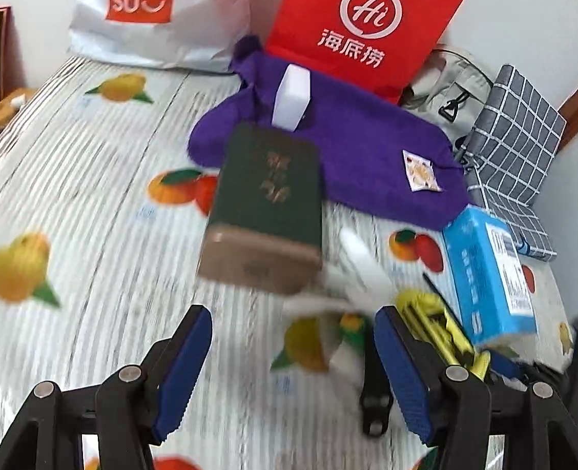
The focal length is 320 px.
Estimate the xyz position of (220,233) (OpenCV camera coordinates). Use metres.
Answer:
(-0.042, -0.001, 0.189)

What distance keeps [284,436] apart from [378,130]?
0.41m

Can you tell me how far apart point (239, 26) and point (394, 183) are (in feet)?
0.95

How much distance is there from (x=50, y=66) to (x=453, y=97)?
31.03 inches

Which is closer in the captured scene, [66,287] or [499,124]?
[66,287]

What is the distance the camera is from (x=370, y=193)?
312 mm

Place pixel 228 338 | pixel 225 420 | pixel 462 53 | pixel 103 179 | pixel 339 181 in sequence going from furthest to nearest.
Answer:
1. pixel 462 53
2. pixel 339 181
3. pixel 103 179
4. pixel 228 338
5. pixel 225 420

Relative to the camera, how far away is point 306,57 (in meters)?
0.40

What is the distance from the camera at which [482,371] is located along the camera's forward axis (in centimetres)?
19.5

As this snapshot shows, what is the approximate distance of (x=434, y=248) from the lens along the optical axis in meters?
0.35

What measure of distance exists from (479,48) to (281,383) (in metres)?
0.65

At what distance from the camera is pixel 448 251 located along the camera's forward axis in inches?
13.89

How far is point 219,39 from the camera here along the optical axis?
13.02 inches

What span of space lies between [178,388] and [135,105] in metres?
0.32

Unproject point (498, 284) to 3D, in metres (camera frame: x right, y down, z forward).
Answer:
(0.217, 0.053, 0.273)

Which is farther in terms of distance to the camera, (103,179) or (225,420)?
(103,179)

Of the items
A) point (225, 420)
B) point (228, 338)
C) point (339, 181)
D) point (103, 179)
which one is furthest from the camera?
point (339, 181)

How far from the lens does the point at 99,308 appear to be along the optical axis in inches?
7.46

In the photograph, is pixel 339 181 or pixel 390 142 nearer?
pixel 339 181

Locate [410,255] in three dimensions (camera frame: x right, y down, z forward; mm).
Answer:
(134, 23, 329)

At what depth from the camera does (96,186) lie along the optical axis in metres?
0.24

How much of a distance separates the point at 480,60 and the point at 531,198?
0.32 meters

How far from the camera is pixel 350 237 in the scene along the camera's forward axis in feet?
0.88
